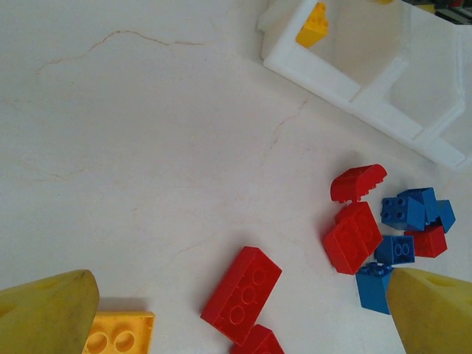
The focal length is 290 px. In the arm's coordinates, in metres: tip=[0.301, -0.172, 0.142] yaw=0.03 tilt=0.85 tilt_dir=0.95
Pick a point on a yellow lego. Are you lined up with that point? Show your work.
Yellow lego: at (117, 336)
Spot straight below the gripper: (136, 258)
Offset right in the picture ≈ -0.011 m
Offset up in the picture ≈ -0.045 m
Picture right, in the arm's axes = (cos(yaw), sin(yaw)) = (cos(0.03), sin(0.03)) = (1.000, 0.030)
Picture up, in the arm's axes = (-sin(yaw), cos(yaw)) = (-0.030, 1.000)
Move = offset right · picture right + offset up · picture up = -0.011 · (1.000, 0.030) + (-0.045) · (-0.030, 1.000) = (-0.010, -0.045) m
New position = tip + move = (0.301, -0.172) + (-0.010, -0.045) = (0.291, -0.217) m
Distance to move = √((-0.010)² + (-0.045)²) = 0.046 m
Lined up (within 0.02 m)? 0.046 ≥ 0.02, so no
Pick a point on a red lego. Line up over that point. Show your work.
Red lego: at (242, 295)
Spot straight below the gripper: (136, 258)
Offset right in the picture ≈ 0.071 m
Offset up in the picture ≈ -0.028 m
Picture right, in the arm's axes = (cos(yaw), sin(yaw)) = (cos(0.03), sin(0.03)) = (1.000, 0.030)
Picture up, in the arm's axes = (-sin(yaw), cos(yaw)) = (-0.030, 1.000)
Move = offset right · picture right + offset up · picture up = 0.071 · (1.000, 0.030) + (-0.028) · (-0.030, 1.000) = (0.072, -0.026) m
New position = tip + move = (0.301, -0.172) + (0.072, -0.026) = (0.373, -0.198) m
Distance to move = √(0.072² + (-0.026)²) = 0.077 m
Lined up before moving (within 0.02 m)? 0.077 ≥ 0.02, so no
